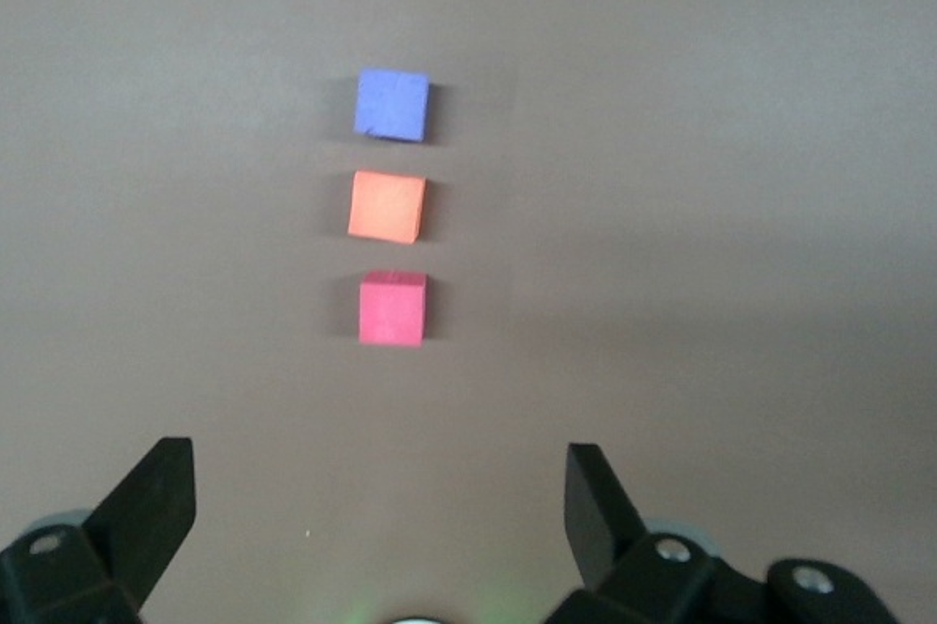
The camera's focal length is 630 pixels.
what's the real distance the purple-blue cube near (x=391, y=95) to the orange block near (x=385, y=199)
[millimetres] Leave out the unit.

95

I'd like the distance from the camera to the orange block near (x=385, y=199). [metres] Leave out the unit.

0.585

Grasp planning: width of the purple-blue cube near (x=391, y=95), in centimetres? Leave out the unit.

6.3

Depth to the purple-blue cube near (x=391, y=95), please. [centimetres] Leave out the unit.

57.1

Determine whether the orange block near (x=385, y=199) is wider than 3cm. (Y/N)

Y

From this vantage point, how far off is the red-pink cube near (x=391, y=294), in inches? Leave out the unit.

23.6

